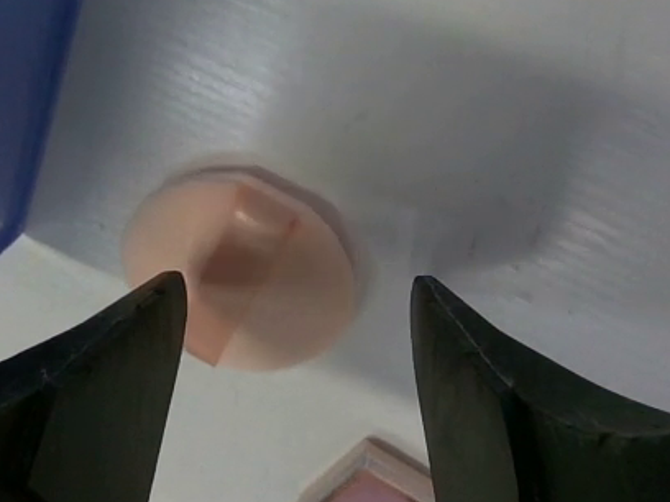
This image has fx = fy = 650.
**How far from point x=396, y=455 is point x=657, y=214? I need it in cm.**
10.3 cm

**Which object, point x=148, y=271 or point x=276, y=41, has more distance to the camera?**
point x=148, y=271

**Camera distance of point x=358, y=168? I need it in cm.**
14.2 cm

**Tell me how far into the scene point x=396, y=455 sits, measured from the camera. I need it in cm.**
19.3 cm

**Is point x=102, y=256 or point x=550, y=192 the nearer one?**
point x=550, y=192

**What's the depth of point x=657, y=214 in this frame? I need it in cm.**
13.2 cm

